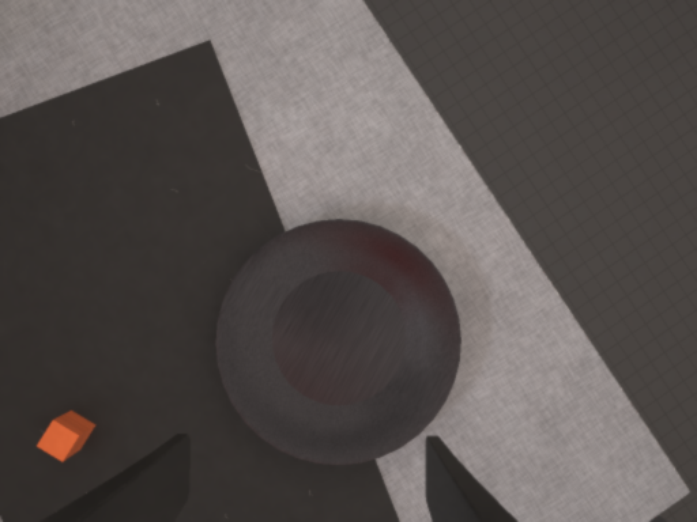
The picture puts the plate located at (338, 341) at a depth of 41 cm.
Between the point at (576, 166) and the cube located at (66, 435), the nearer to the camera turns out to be the cube located at (66, 435).
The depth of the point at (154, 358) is 41 cm.
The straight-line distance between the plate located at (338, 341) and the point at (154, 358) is 17 cm.
